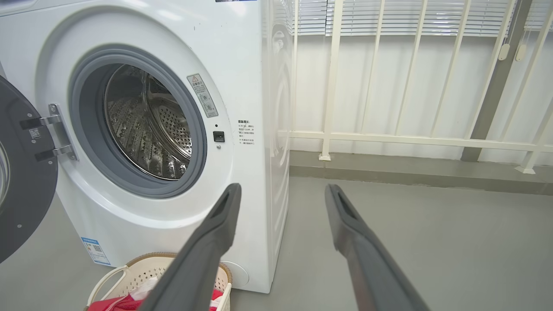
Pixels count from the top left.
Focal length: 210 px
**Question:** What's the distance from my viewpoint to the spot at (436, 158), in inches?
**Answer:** 50.3

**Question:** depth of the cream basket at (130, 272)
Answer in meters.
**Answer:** 0.516

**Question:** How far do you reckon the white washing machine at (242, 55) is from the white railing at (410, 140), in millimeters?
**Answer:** 1139

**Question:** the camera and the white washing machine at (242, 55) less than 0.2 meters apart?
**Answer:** nope

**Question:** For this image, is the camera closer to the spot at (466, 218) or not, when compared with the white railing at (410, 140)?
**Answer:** yep

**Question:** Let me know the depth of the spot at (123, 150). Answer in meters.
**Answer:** 0.581

